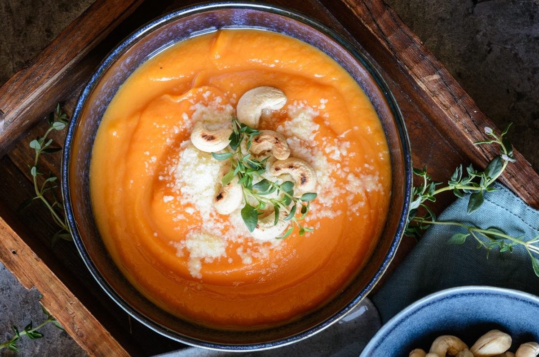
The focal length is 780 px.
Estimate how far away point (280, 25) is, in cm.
39.8
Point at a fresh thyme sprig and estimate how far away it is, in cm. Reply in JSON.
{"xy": [50, 179], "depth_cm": 41.5}
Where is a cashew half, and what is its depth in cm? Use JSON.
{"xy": [258, 103], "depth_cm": 37.9}
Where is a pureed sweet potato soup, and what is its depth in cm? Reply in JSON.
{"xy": [189, 178], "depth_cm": 39.0}
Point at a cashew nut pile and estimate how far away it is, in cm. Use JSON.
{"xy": [258, 149], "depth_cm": 38.5}
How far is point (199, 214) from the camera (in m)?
0.39
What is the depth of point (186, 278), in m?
0.40
